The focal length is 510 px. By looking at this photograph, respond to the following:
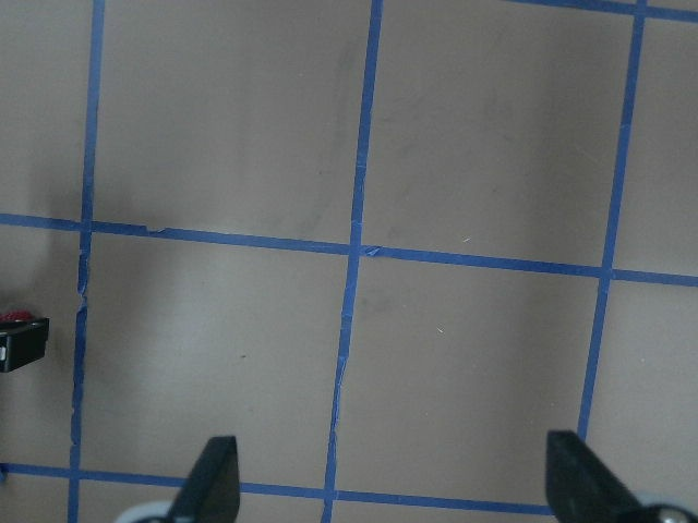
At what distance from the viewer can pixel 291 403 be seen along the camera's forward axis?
478mm

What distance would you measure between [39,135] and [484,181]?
1.316 feet

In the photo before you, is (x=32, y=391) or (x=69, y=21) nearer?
(x=69, y=21)

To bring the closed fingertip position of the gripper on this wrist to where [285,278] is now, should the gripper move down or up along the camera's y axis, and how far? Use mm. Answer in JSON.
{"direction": "up", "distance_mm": 44}

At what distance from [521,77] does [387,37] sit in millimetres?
125

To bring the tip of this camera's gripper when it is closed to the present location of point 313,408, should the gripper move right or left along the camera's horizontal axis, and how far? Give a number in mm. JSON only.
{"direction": "left", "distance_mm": 47}

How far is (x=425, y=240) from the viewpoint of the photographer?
0.466 metres

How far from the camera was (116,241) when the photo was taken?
45.9 cm

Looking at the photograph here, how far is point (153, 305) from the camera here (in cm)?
46.6

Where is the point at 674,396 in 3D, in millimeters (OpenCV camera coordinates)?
(312, 128, 485)

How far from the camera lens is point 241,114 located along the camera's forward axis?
0.451m

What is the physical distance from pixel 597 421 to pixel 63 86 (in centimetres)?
58.1

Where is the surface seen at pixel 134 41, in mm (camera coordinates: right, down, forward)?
(-189, -195, 443)

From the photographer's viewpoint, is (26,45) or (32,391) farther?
(32,391)

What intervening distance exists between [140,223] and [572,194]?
15.54 inches

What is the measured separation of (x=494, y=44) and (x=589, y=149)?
12.9cm

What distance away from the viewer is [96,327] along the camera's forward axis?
0.466m

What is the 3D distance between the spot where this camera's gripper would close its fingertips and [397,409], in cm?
33.2

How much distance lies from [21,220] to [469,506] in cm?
49.8

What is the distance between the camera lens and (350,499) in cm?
48.9

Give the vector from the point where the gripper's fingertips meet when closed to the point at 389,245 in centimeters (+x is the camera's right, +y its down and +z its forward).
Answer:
(2.4, -7.4, 30.5)

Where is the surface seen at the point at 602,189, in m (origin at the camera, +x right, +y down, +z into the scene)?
(0.232, -0.068, 0.464)

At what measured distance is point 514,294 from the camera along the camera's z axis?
18.61 inches

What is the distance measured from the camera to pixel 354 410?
0.480m
